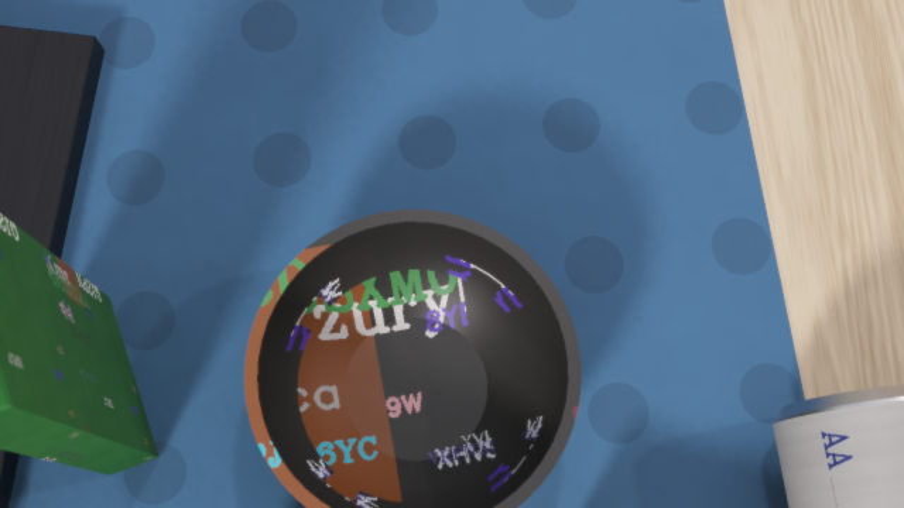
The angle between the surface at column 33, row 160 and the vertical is 90°.
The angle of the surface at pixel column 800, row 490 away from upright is 15°.
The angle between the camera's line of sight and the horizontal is 76°.
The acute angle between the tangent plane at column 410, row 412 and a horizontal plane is 0°.
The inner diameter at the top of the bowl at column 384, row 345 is 9.5 centimeters.
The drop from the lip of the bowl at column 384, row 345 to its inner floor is 3.8 centimeters.
